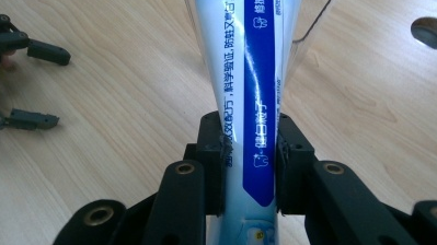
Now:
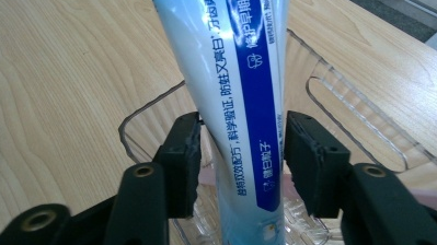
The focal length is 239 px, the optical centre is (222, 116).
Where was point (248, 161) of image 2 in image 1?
moved
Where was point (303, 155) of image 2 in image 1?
on the gripper
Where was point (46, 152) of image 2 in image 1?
[109, 45]
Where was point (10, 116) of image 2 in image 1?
[76, 27]
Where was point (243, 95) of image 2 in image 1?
moved
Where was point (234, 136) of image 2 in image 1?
moved
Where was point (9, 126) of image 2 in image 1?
[77, 33]
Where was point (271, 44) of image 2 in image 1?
moved
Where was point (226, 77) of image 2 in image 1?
moved
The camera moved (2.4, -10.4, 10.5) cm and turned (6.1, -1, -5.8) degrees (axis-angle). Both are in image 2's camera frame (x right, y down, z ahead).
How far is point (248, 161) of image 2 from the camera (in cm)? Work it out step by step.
In image 1: it moved, so can't triangulate
Estimated depth ≈ 7.5 cm
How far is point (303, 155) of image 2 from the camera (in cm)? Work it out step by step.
In image 1: it moves with the camera, so can't triangulate
Estimated depth ≈ 7.9 cm
